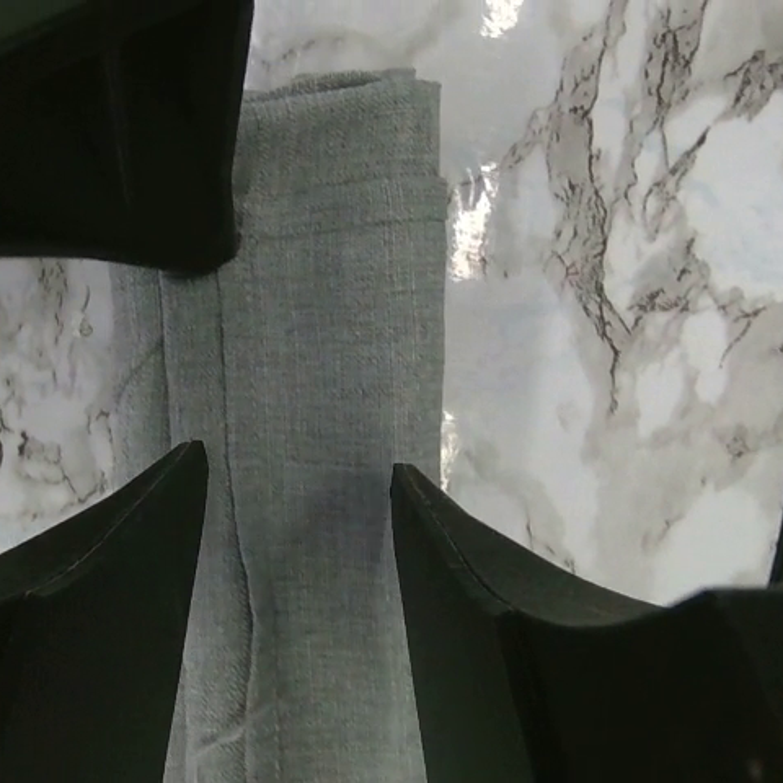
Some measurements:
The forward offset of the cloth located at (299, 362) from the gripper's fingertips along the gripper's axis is 1.6in.
